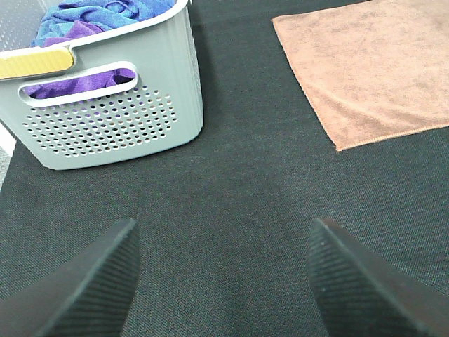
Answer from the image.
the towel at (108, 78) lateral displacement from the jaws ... 0.131 metres to the left.
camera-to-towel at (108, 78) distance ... 0.411 metres.
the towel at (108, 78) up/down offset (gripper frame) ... 0.009 metres up.
